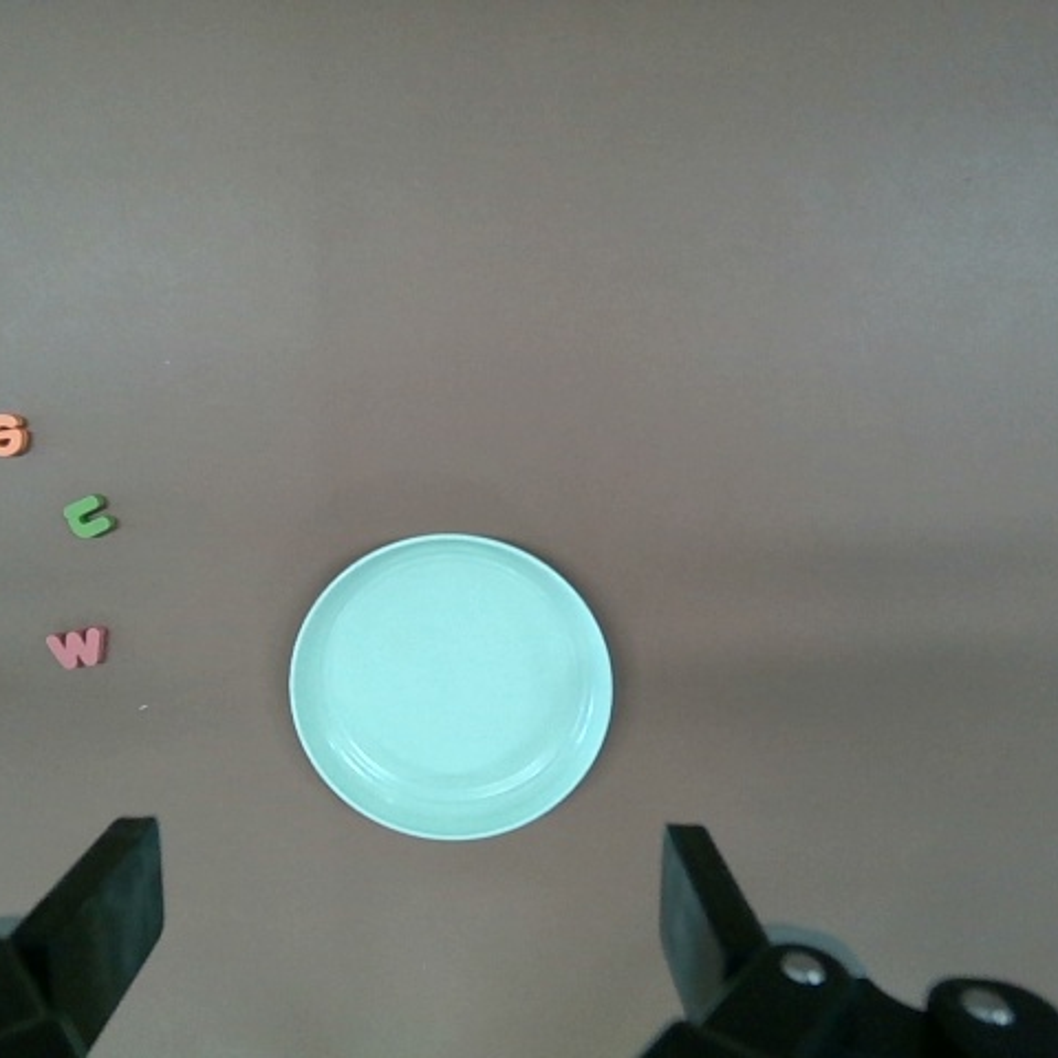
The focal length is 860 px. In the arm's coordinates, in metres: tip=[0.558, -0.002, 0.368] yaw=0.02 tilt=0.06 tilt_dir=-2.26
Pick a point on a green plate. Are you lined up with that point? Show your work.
Green plate: pixel (450, 686)
Where the gripper would land: (472, 540)
Error right in the picture ≈ -0.016 m
Error up in the picture ≈ -0.098 m
Picture right, in the arm's axes = (cos(yaw), sin(yaw)) = (cos(0.02), sin(0.02)) = (1.000, 0.020)
Picture up, in the arm's axes = (-sin(yaw), cos(yaw)) = (-0.020, 1.000)
Move = error right * picture right + error up * picture up = -0.016 * (1.000, 0.020) + (-0.098) * (-0.020, 1.000) = (-0.014, -0.098) m
New position = tip + move = (0.558, -0.002) + (-0.014, -0.098) = (0.544, -0.100) m
Distance to move = sqrt((-0.014)^2 + (-0.098)^2) = 0.099 m
Lined up (within 0.02 m)? 0.099 >= 0.02, so no
